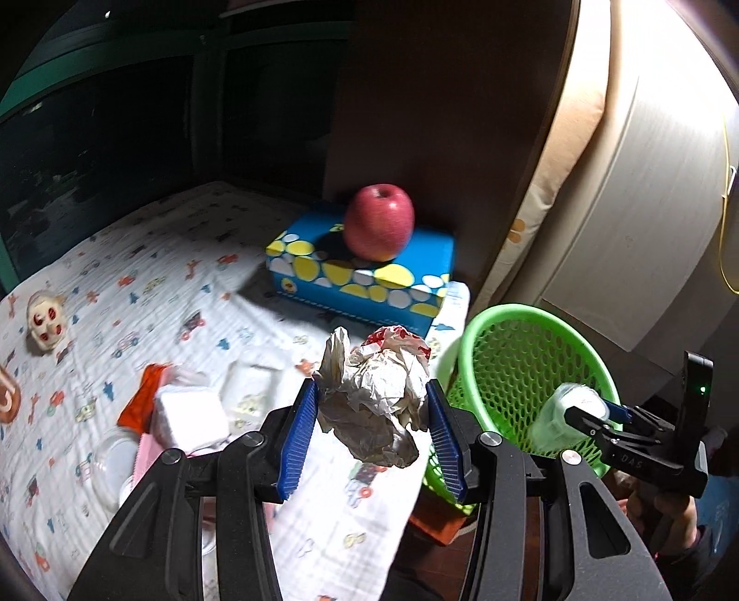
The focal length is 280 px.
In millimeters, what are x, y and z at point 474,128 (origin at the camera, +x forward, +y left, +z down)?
(300, -141, -247)

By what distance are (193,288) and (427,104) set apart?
434 mm

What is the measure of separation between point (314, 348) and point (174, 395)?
0.583 ft

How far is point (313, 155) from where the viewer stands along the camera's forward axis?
0.548 metres

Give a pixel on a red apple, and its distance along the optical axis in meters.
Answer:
(378,222), 0.286 meters

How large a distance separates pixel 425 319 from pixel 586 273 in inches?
20.04

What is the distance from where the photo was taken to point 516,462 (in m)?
0.063

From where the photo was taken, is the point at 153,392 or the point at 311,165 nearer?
the point at 153,392

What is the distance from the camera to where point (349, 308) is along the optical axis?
36.4cm

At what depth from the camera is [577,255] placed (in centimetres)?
52.3

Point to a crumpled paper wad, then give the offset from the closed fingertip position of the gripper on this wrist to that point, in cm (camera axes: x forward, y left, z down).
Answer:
[374,397], offset (-2.4, -0.3, -0.3)

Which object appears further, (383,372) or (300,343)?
(300,343)

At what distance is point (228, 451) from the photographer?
6.5 cm

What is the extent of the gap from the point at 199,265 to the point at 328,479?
1.273ft

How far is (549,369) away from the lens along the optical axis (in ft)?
1.317

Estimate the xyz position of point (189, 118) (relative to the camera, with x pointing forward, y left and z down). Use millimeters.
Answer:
(497, 468, -510)

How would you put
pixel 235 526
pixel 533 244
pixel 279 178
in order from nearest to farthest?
pixel 235 526, pixel 279 178, pixel 533 244

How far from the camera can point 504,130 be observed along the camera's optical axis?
28.5 centimetres

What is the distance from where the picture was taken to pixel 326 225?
38.1cm
